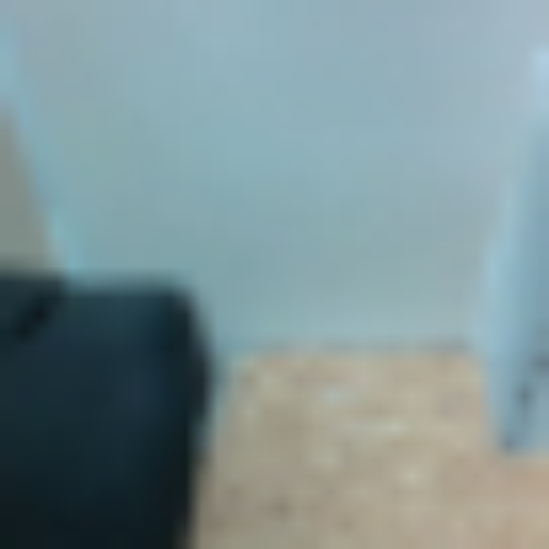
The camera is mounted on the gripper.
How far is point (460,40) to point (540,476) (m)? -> 0.10 m
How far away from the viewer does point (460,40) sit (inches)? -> 15 in
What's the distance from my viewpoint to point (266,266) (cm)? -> 42 cm
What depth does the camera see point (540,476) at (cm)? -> 38 cm
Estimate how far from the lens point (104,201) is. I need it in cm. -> 41 cm
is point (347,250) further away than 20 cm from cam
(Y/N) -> Y
